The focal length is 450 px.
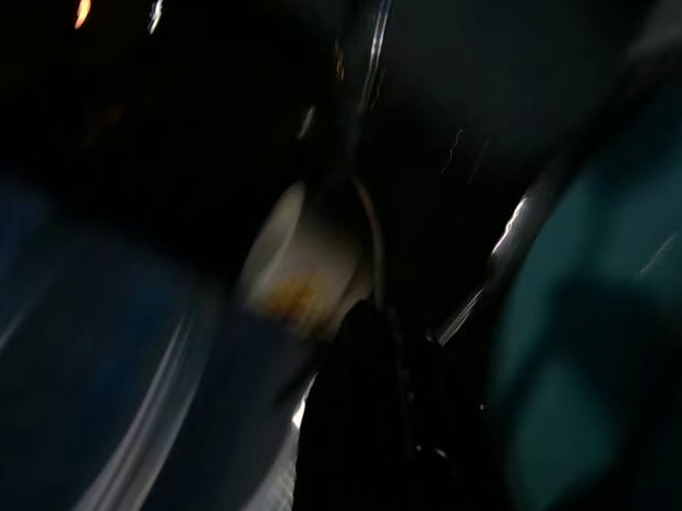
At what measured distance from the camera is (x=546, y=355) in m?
0.128

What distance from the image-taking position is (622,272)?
11.0cm

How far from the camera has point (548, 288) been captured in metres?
0.127

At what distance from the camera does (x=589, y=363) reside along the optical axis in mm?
115

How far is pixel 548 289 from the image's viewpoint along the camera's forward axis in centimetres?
12.6

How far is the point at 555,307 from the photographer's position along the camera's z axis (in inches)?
5.04
